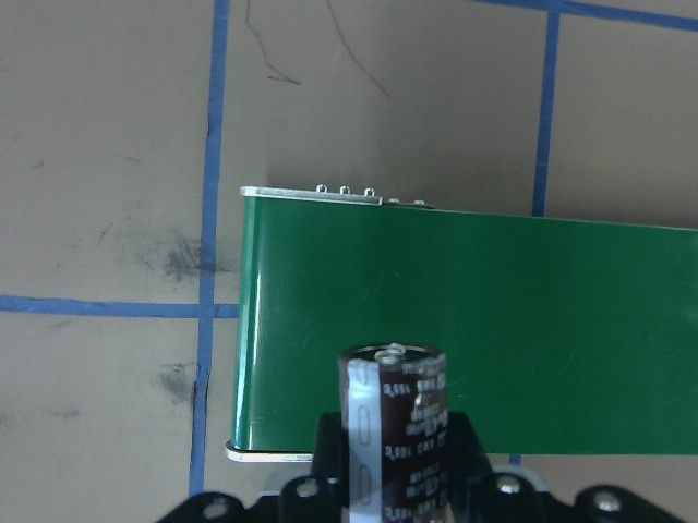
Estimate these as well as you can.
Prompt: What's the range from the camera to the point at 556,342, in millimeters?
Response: Roughly 319 millimeters.

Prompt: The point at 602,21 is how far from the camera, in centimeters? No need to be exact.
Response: The depth is 38 centimeters.

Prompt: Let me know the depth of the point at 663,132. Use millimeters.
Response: It's 394 millimeters away.

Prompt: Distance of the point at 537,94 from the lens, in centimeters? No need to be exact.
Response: 38 centimeters from the camera.

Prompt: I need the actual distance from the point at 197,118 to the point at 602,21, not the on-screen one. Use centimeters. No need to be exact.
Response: Close to 31 centimeters.

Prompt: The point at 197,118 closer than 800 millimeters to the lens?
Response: Yes

